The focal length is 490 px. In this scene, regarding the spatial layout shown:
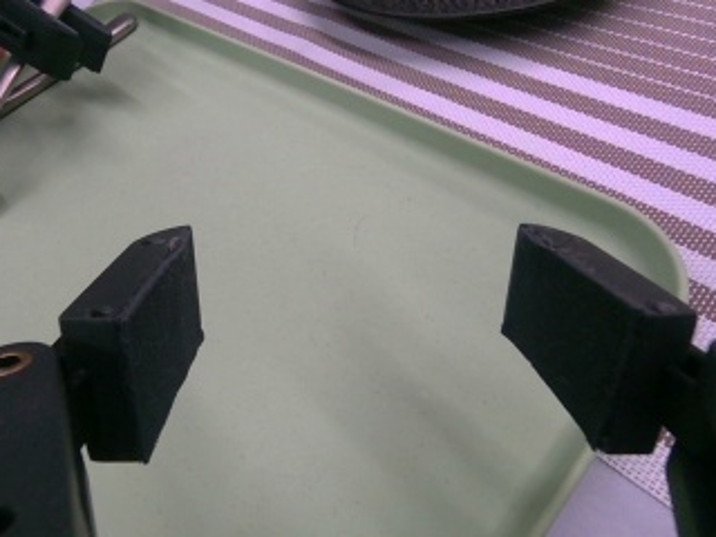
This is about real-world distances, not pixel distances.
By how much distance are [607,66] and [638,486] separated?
7.39 inches

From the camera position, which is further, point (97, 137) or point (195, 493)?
point (97, 137)

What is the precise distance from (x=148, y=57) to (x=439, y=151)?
198mm

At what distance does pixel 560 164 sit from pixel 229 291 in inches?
5.61

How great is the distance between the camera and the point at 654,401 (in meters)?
0.078

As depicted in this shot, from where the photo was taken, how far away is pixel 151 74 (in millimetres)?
276

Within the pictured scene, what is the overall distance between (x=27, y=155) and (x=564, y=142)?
268 mm

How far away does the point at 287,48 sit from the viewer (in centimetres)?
27.8

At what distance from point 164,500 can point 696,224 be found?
0.201 m

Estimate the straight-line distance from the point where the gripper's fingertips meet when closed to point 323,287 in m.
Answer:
0.068

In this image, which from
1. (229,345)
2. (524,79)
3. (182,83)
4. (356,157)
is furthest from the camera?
(182,83)

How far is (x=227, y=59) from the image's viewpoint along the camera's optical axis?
270mm

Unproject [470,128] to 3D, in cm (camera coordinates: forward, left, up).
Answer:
(22.3, -5.0, 6.3)

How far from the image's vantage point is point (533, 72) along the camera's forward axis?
24.0 centimetres

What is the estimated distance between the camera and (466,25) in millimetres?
269

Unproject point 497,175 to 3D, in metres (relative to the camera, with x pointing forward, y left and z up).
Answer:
(0.195, -0.054, 0.036)

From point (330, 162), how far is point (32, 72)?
0.222 m

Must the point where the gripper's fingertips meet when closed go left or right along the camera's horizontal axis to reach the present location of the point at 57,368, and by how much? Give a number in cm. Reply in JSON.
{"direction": "left", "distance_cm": 4.1}

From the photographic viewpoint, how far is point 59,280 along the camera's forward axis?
0.196 m

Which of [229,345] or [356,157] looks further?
[356,157]

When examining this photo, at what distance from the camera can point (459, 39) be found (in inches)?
10.34

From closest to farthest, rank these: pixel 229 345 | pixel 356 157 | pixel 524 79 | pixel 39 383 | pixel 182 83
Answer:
pixel 39 383, pixel 229 345, pixel 356 157, pixel 524 79, pixel 182 83

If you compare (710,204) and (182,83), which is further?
(182,83)

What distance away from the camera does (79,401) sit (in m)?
0.067

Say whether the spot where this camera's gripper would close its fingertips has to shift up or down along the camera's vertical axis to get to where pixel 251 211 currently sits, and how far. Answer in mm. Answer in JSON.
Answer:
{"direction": "up", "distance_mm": 31}

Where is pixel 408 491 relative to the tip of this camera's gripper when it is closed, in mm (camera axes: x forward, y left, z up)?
(25, -14, -56)

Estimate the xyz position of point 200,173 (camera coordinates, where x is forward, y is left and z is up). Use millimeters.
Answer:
(223, 74, 45)
